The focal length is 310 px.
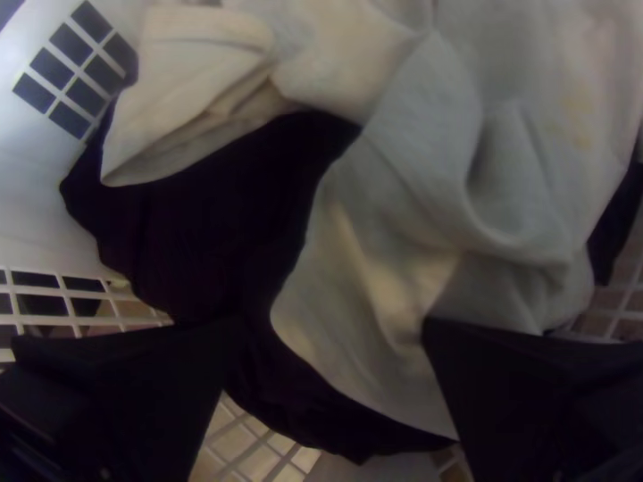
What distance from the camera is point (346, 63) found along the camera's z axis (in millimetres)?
133

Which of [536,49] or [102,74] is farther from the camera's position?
[102,74]

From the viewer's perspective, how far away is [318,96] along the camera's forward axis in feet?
0.466

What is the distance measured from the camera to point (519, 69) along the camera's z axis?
0.118 m

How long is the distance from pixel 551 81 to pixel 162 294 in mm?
275

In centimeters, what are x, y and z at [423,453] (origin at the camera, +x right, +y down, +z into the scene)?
(7.0, 14.8, 16.8)

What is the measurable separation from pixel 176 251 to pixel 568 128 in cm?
23.9

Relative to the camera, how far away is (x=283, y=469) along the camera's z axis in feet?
0.541

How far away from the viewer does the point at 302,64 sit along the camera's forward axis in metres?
0.137

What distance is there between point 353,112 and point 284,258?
0.284 feet

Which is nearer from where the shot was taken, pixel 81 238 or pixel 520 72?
pixel 520 72

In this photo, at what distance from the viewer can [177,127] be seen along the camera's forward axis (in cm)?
13.7

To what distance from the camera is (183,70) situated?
12.7 cm

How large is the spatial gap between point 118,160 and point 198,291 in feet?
0.314

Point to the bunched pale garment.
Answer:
(495,178)

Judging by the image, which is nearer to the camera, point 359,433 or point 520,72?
point 520,72

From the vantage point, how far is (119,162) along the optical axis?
0.143 metres

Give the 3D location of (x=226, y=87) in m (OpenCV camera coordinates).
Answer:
(-0.045, -0.072, 0.127)
